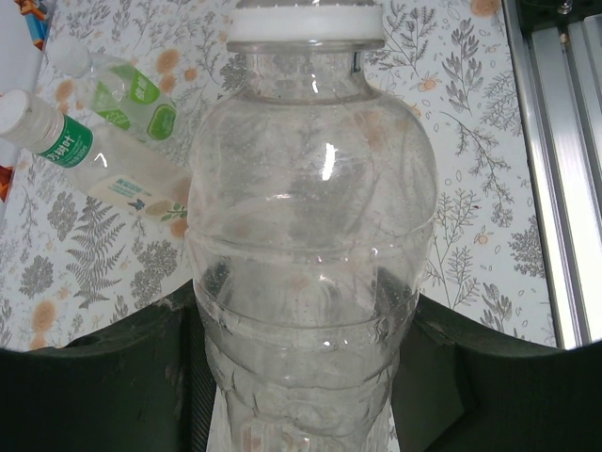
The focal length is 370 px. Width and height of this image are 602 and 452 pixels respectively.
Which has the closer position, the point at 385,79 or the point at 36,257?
the point at 385,79

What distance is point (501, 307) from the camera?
1.011 feet

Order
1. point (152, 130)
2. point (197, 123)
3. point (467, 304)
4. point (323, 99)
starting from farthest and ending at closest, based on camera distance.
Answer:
point (197, 123) → point (152, 130) → point (467, 304) → point (323, 99)

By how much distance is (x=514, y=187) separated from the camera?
32.8 cm

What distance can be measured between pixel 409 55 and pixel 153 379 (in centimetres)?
42.0

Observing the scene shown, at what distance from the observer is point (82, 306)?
0.462 metres

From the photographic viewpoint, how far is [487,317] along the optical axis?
0.310 m

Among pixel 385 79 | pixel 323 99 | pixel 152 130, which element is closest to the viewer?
pixel 323 99

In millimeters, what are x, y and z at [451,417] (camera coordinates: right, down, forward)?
(30, 37, 70)

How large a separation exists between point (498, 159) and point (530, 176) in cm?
3.1

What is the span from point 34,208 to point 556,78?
67.4 cm

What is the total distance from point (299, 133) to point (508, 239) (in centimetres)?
30.2

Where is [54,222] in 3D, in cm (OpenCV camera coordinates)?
(-34.7, -0.6, 52.0)

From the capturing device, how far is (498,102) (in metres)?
0.353

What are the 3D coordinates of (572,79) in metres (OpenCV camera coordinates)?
(0.254, -0.136, 0.337)

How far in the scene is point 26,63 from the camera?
25.94 inches

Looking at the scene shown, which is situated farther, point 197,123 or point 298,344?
point 197,123

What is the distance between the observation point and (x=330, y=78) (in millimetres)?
80

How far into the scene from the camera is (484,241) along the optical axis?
32.6 cm

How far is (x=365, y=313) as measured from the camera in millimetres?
85

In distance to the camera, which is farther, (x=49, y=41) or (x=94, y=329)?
(x=49, y=41)

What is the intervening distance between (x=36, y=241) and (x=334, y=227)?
1.914 feet

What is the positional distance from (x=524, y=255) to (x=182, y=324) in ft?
1.032
